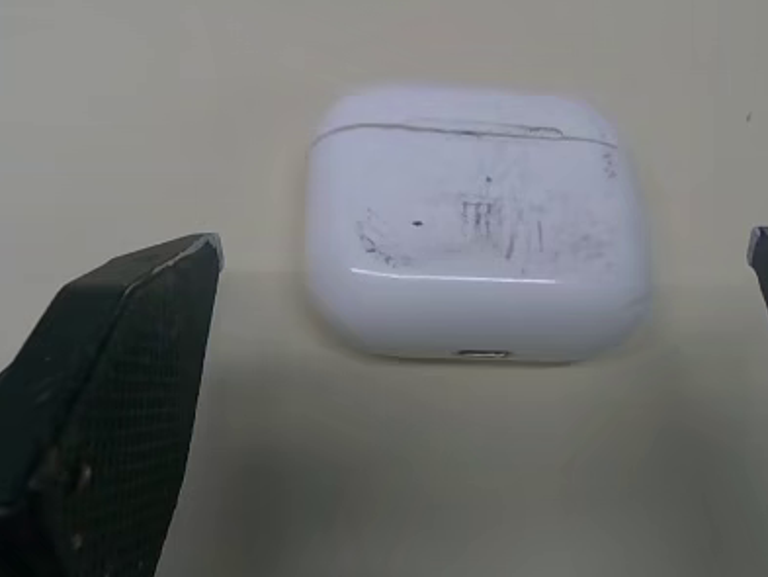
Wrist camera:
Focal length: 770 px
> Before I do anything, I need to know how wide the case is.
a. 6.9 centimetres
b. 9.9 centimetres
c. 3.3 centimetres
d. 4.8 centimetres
d
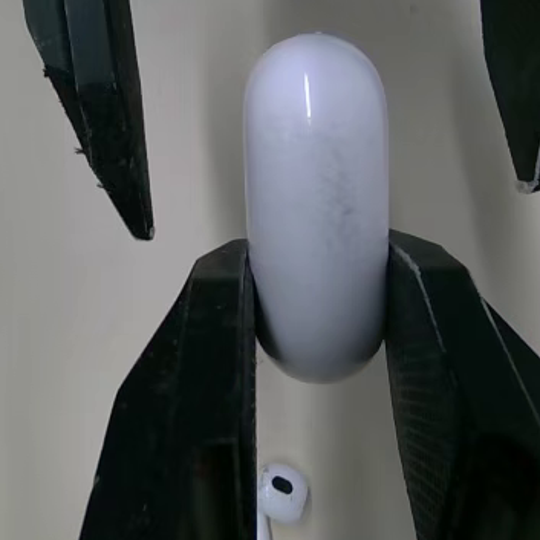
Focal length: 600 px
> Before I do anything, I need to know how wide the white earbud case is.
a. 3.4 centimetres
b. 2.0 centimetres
b
